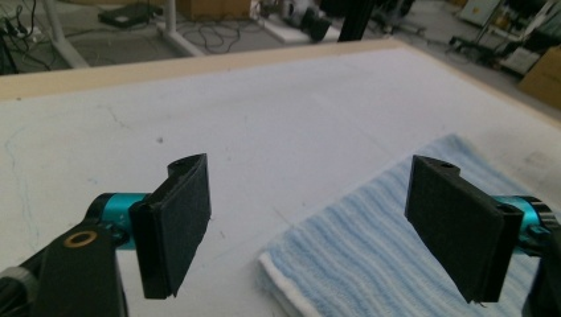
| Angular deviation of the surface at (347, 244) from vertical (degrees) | 89° |
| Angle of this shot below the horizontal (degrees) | 41° |
